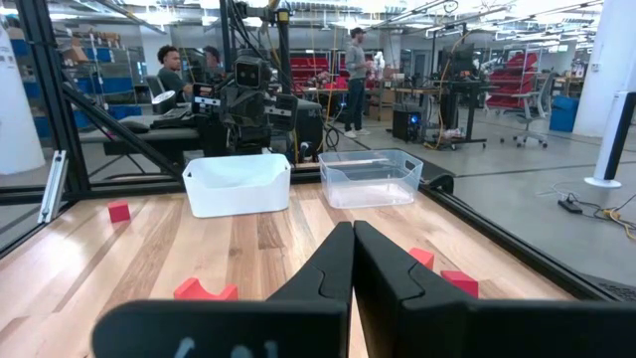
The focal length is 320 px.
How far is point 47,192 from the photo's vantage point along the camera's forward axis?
0.604 metres

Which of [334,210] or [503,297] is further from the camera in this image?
[334,210]

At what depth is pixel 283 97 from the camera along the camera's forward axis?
57.7cm

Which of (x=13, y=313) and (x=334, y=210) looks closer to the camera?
(x=13, y=313)

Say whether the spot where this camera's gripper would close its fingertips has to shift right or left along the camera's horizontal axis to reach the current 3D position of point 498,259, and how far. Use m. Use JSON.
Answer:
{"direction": "right", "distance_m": 0.244}

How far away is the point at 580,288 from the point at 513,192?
124.36 inches

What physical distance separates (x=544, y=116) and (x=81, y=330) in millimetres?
6316

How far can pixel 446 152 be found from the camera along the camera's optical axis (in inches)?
179.96

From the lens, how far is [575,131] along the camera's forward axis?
5211 mm

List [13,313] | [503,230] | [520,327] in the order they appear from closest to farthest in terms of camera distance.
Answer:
[520,327], [13,313], [503,230]

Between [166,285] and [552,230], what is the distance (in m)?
2.759

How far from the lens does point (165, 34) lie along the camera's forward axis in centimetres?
454.2

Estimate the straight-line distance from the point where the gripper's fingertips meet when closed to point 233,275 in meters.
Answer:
0.355

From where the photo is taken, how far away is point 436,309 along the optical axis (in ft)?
0.145

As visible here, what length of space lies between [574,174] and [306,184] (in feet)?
13.176

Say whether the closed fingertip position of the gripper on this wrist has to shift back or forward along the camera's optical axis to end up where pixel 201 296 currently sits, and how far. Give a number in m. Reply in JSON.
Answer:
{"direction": "forward", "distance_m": 0.241}

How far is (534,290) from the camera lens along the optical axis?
0.392 meters

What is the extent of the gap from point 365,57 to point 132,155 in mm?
4569

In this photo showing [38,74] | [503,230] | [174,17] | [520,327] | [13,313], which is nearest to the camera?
[520,327]

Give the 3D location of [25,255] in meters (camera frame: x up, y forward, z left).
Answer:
(-0.108, 0.472, 0.440)

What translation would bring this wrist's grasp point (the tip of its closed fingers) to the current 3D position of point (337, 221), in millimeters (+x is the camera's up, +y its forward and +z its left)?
(-52, 470, -18)

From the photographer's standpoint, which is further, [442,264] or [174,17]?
[174,17]

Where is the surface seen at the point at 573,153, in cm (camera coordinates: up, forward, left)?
(40.2, 446.3, -354.3)

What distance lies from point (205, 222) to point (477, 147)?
199.56 inches

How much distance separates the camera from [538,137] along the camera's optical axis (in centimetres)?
500.1

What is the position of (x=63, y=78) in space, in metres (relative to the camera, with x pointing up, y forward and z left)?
(0.201, 0.614, 0.499)

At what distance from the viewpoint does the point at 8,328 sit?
0.337 m
